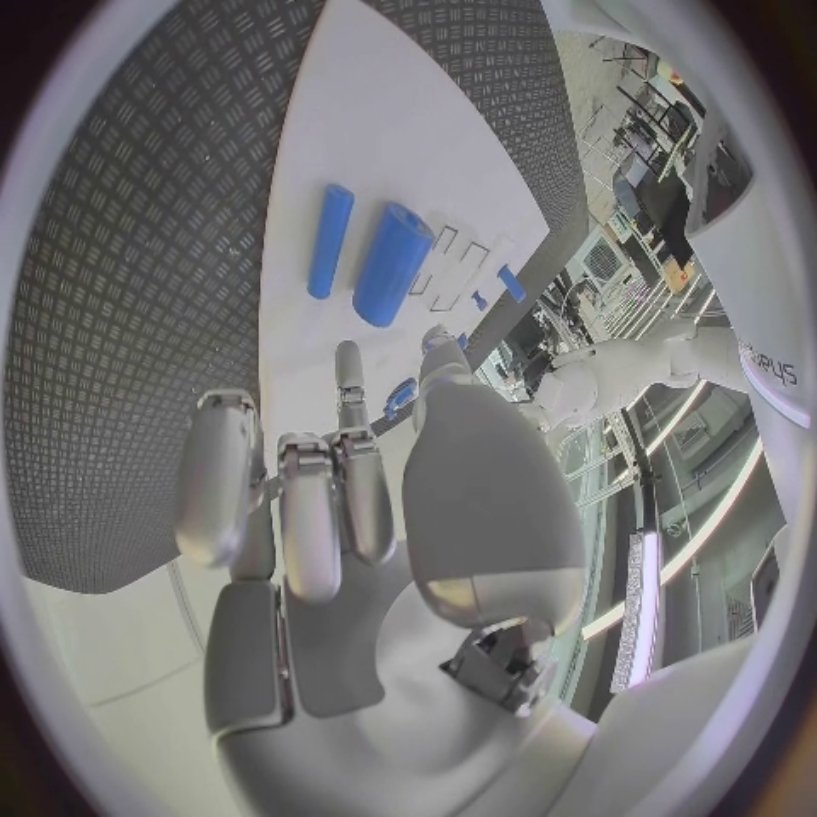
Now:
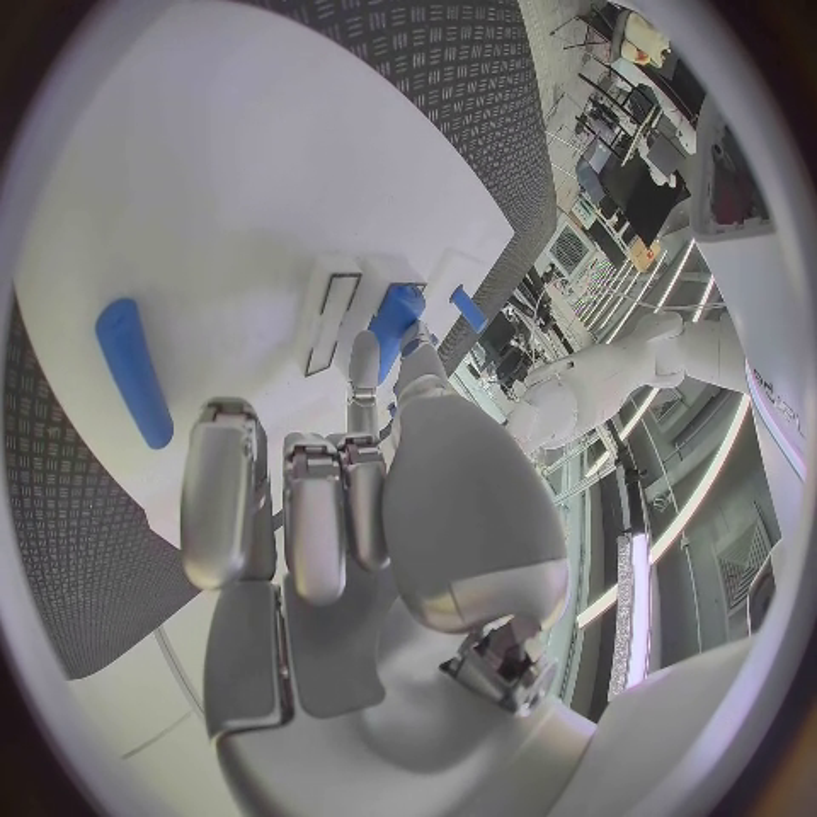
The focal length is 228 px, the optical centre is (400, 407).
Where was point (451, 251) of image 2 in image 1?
[503, 233]
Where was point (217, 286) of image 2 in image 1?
[383, 206]
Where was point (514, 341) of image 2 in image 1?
[543, 344]
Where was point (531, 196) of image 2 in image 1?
[564, 201]
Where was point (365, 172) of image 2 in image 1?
[465, 169]
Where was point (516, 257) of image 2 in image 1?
[549, 255]
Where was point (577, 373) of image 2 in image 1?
[598, 360]
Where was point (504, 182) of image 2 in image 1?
[543, 188]
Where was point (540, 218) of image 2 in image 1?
[572, 220]
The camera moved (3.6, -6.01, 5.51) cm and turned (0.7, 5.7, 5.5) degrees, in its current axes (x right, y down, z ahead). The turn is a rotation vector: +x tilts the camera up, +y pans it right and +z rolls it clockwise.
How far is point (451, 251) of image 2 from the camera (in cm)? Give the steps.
Same point in image 1: (503, 233)
Lens distortion: too large to triangulate
Depth ≈ 17.6 cm
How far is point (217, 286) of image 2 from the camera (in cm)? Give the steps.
Same point in image 1: (383, 206)
Lens distortion: too large to triangulate
Depth ≈ 6.4 cm
